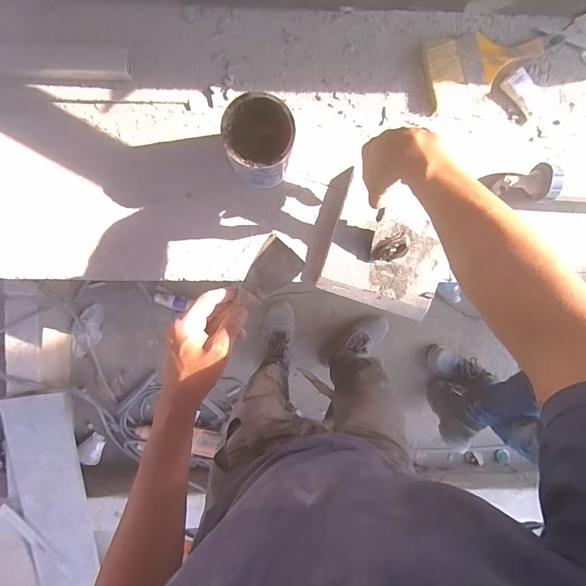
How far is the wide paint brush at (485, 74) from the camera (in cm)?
58.6
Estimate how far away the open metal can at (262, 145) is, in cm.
54.0
